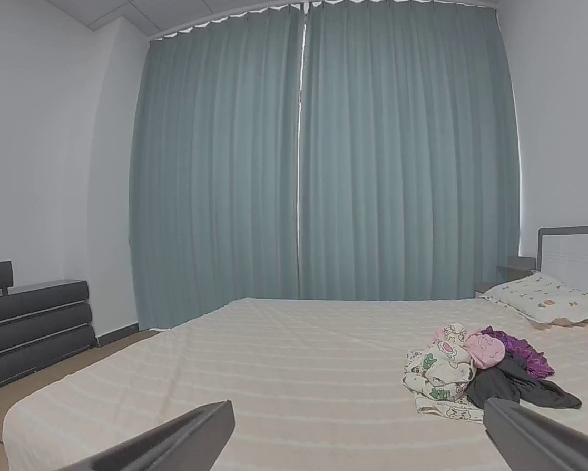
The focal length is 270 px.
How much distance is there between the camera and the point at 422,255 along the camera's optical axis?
1.827 m

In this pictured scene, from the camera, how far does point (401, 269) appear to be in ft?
6.117

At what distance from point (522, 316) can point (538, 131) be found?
4.335ft

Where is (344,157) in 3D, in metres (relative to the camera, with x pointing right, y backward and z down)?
(0.355, -1.987, -0.582)

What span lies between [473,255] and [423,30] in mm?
1901

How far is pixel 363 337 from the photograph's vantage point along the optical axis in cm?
94.5

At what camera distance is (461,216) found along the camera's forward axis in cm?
176.1

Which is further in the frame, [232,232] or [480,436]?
[232,232]

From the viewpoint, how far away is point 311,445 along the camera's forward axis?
39.6 cm

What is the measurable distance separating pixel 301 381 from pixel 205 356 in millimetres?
358

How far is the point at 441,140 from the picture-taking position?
180.1cm

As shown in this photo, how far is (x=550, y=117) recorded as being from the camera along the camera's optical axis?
118.6 centimetres

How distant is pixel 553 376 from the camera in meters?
0.444

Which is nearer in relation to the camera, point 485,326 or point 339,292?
point 485,326

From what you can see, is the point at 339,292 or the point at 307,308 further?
the point at 339,292

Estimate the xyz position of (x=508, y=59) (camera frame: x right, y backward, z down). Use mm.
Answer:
(1635, -1613, -1531)

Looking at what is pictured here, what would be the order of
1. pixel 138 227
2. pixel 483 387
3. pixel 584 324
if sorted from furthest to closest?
pixel 138 227 → pixel 584 324 → pixel 483 387

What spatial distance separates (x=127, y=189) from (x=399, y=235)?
2.444 m

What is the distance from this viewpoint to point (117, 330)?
2239mm

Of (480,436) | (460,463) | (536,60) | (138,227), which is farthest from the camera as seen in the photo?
(138,227)

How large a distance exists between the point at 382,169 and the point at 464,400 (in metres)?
1.711

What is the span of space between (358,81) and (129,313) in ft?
9.229

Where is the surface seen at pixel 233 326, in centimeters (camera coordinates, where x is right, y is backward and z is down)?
(-27.5, -117.0, 39.1)
